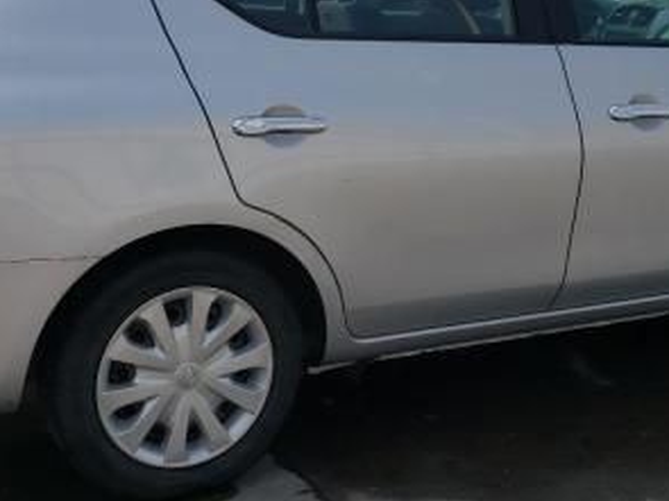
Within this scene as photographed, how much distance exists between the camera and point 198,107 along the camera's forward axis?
335 cm

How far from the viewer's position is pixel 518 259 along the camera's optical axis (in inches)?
154

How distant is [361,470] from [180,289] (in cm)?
86

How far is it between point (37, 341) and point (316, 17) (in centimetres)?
115

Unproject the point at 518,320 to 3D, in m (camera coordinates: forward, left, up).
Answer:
(4.06, -0.57, -0.22)

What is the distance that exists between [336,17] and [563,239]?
988mm

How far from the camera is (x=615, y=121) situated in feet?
12.9

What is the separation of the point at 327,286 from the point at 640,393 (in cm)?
145

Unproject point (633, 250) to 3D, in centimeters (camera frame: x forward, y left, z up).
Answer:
(412, -94, 0)

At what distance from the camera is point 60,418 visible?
3431 mm

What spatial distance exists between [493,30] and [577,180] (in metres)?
0.51

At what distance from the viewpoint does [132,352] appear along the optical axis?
3.46 meters

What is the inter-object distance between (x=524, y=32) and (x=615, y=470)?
133cm

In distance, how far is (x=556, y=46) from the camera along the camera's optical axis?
12.8 feet

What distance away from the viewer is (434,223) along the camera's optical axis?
3.73m

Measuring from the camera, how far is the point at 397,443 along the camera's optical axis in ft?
13.5

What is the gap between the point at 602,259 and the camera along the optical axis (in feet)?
13.3

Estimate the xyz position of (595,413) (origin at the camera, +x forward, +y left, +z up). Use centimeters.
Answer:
(435, -86, -54)
